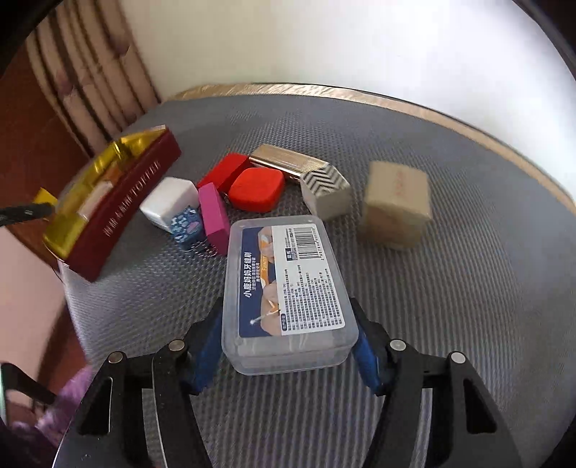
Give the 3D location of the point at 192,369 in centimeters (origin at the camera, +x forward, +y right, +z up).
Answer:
(6.4, -3.4, -4.6)

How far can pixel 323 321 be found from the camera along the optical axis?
0.287 ft

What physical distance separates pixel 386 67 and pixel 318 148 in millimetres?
292

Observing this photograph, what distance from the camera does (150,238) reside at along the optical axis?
0.201m

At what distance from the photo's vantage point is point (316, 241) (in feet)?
0.387

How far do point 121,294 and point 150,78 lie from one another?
0.903 m

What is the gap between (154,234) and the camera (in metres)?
0.202

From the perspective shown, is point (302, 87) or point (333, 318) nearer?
point (333, 318)

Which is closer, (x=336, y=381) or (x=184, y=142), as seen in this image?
(x=336, y=381)

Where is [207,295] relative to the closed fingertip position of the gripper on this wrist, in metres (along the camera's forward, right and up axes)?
(0.034, -0.066, -0.006)

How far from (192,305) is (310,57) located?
512 mm

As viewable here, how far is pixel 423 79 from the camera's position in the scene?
0.916ft

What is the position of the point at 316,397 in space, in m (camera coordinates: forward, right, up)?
(0.118, 0.018, -0.103)

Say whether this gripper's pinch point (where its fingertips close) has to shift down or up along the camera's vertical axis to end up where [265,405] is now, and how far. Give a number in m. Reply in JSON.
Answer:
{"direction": "down", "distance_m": 0.075}

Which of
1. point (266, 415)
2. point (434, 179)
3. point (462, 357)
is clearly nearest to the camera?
point (462, 357)

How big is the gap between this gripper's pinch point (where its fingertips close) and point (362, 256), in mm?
69

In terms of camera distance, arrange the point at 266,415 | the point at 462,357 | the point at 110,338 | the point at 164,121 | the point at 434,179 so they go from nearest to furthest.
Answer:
the point at 462,357 < the point at 266,415 < the point at 110,338 < the point at 434,179 < the point at 164,121

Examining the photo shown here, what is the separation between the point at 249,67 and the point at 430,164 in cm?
50.4

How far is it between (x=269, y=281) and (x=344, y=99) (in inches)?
13.49

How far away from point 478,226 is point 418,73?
33.2 centimetres

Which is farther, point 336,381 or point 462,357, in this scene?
point 336,381

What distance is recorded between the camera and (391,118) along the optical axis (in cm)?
25.3

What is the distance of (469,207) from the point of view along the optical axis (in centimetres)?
17.1

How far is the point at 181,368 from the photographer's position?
6.3cm

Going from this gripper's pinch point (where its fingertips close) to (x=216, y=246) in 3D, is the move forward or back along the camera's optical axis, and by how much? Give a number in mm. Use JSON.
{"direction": "forward", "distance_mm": 36}

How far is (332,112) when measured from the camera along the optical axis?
0.881 ft

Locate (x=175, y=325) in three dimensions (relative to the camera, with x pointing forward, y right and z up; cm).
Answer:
(15.3, -9.2, -6.8)
